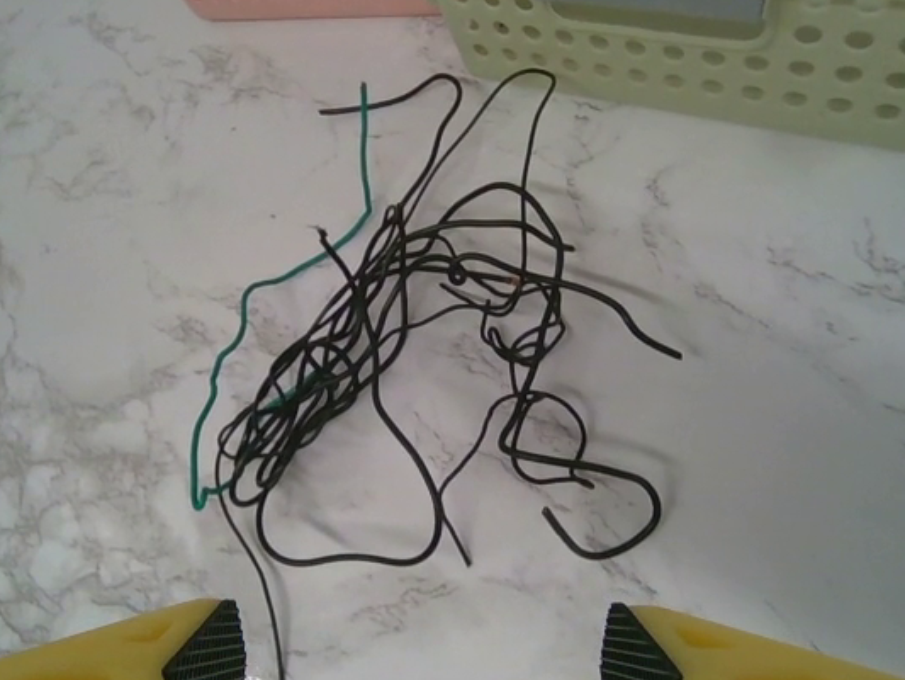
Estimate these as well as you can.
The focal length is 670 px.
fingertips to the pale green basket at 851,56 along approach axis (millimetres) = 167
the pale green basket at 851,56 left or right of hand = right
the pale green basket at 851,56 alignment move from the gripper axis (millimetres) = right 135, then up 72
